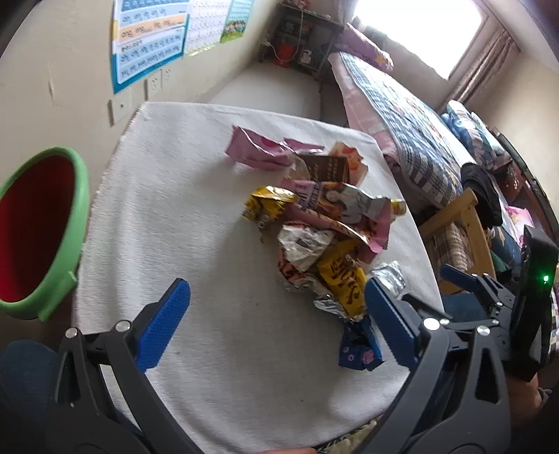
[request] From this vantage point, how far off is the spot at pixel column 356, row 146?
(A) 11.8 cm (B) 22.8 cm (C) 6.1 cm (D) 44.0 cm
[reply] (D) 44.0 cm
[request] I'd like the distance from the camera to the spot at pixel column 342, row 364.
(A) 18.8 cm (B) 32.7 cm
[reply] (A) 18.8 cm
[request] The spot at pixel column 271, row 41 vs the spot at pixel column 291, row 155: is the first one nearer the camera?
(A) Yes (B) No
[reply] (B) No
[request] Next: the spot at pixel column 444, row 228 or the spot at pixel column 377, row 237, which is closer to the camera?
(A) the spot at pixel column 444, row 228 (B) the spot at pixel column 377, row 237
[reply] (B) the spot at pixel column 377, row 237
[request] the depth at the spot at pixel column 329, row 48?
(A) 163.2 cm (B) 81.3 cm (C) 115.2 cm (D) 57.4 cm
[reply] (A) 163.2 cm
